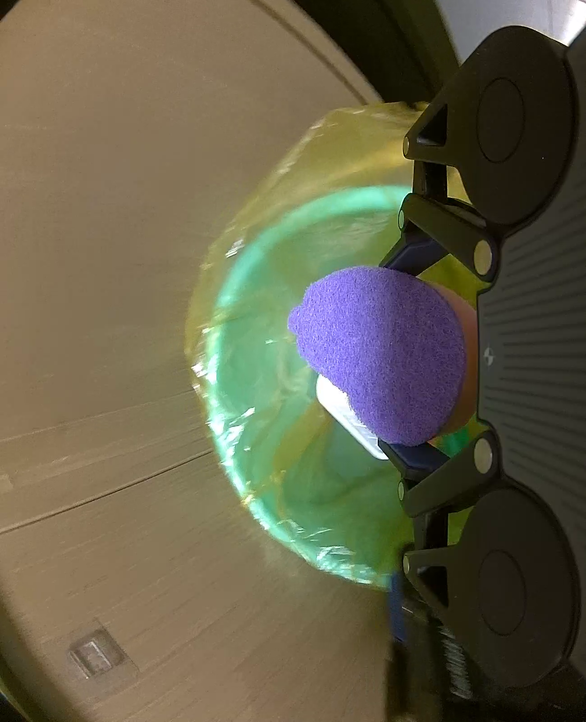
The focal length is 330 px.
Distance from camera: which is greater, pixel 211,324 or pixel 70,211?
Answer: pixel 211,324
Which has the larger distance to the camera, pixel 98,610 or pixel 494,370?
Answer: pixel 98,610
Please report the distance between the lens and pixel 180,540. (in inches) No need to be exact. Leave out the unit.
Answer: 10
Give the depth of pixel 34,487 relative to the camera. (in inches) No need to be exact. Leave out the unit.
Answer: 8
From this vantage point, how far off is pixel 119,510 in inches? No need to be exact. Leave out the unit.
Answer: 10
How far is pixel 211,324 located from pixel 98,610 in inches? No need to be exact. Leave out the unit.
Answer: 11
